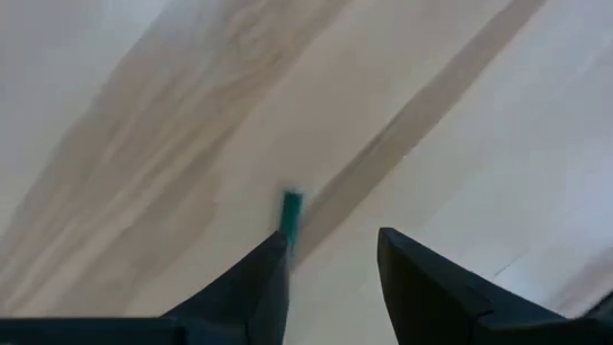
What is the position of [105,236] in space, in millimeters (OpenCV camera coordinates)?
(-83, 26, 147)

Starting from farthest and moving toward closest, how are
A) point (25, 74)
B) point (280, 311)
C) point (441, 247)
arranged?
point (441, 247)
point (25, 74)
point (280, 311)

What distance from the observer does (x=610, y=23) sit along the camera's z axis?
157mm

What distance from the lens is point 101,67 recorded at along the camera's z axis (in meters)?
0.133

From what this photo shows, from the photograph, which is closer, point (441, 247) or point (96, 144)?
point (96, 144)

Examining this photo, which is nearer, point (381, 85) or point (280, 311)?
point (280, 311)

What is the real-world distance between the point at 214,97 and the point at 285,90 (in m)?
0.028

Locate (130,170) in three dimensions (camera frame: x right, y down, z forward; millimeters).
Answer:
(-70, -1, 142)

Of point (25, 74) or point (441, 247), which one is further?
point (441, 247)

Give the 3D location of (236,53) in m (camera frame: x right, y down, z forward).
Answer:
(-0.027, -0.045, 0.139)

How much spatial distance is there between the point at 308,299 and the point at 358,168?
64mm

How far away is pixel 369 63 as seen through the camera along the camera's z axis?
5.76 inches

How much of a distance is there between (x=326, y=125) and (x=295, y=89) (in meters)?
0.019

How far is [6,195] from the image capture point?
138 millimetres

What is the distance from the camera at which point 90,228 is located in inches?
5.71

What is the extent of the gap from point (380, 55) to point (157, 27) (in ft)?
0.279

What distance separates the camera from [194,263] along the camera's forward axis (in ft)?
0.507

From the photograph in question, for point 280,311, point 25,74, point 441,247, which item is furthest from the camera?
point 441,247

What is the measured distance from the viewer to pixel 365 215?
161 millimetres

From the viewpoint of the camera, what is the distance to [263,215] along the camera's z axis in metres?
0.154

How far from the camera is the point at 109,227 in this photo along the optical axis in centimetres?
14.6

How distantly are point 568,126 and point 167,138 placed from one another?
17.3cm

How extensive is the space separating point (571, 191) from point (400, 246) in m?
0.130
